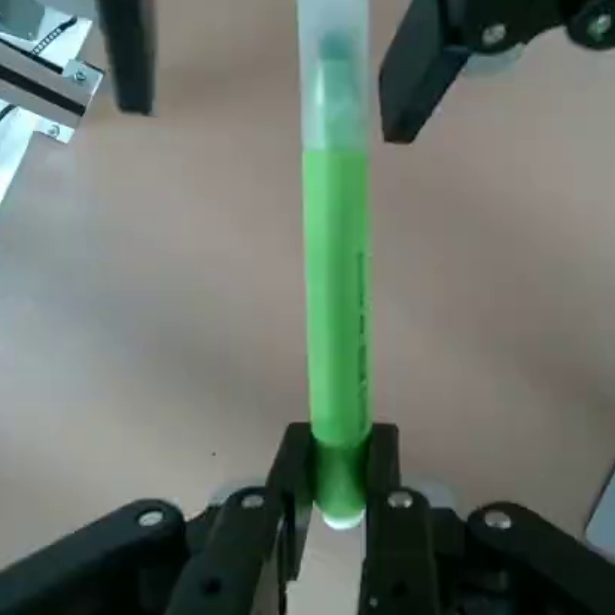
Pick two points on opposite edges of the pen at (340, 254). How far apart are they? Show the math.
Actual size: about 1.4 cm
Opposite edges: (303, 254), (366, 254)
Size in pixels = 366 - 303 = 63 px
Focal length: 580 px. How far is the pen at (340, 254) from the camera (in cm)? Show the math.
Depth = focal length * actual size / size in pixels = 580 * 1.4 / 63 = 12.9 cm
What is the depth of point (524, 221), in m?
0.495
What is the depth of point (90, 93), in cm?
55.5
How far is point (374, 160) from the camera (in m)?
0.515
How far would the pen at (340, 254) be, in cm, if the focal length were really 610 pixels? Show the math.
Depth = focal length * actual size / size in pixels = 610 * 1.4 / 63 = 13.6 cm
